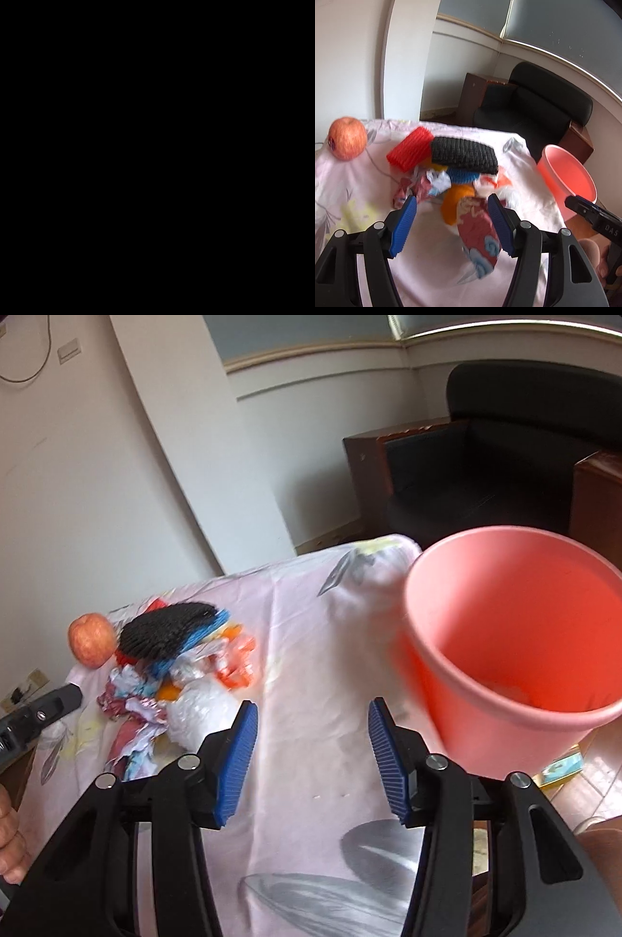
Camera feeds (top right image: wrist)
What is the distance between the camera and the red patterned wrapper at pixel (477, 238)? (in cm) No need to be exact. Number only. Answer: 14
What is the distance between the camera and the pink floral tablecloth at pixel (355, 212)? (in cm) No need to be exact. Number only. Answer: 14
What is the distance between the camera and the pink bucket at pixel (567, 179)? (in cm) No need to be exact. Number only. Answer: 42
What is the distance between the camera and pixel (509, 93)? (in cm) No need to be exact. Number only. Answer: 110
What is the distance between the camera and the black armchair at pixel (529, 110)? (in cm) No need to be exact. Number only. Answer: 110
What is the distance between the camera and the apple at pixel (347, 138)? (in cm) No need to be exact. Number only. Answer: 18
